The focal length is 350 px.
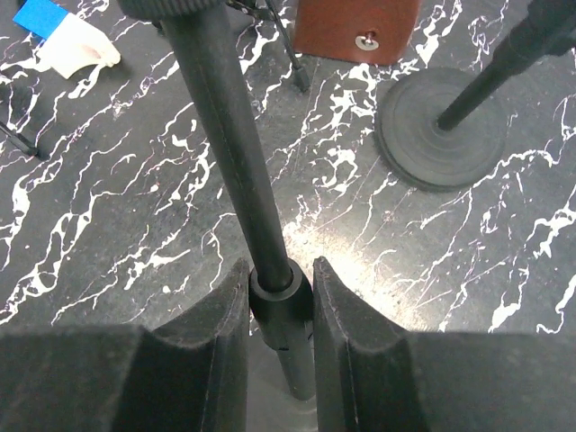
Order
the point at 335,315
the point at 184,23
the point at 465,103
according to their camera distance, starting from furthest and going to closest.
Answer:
1. the point at 465,103
2. the point at 335,315
3. the point at 184,23

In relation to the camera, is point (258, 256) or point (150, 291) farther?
point (150, 291)

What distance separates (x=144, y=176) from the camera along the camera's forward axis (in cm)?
31.9

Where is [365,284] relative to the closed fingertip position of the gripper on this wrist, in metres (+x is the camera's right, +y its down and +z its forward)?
(0.068, 0.036, 0.155)

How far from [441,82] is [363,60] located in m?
0.073

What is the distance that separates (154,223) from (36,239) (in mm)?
107

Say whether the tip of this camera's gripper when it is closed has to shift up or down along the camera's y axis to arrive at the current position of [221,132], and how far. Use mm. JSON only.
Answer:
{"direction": "up", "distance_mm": 40}

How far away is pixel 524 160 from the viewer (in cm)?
31.8

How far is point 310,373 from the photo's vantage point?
0.171 meters

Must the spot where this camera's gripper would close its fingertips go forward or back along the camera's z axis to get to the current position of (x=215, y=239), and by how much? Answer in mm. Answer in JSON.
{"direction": "forward", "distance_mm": 161}

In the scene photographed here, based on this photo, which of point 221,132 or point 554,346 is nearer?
point 554,346

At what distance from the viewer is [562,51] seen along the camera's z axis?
0.605ft

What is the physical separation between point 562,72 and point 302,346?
0.367 meters

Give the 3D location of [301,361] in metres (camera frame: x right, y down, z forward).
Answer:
(0.006, 0.063, 0.157)

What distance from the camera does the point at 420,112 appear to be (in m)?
0.305

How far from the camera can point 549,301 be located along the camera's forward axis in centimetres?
30.0

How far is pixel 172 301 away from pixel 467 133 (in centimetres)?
29.3

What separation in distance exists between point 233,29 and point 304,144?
0.135m

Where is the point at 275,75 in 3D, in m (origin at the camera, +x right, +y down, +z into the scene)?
(-0.012, -0.136, 0.332)

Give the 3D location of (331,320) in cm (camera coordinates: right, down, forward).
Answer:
(1.0, 2.4, 8.4)

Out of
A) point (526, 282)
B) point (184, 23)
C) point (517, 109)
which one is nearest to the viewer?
point (184, 23)

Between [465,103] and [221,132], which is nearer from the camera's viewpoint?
[221,132]

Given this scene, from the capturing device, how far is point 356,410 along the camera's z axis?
0.063 meters

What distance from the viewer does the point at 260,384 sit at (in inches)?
10.67

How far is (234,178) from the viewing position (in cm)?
9.0

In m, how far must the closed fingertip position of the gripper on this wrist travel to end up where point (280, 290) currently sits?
0.026

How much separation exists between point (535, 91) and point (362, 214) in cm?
20.4
